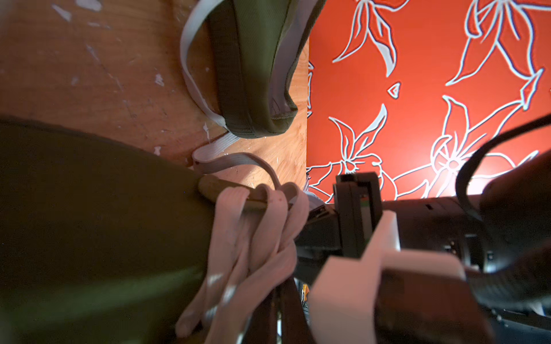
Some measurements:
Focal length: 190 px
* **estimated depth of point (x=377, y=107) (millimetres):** 610
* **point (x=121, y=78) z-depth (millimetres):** 102
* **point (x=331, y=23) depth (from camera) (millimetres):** 577
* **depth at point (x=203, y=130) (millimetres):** 164
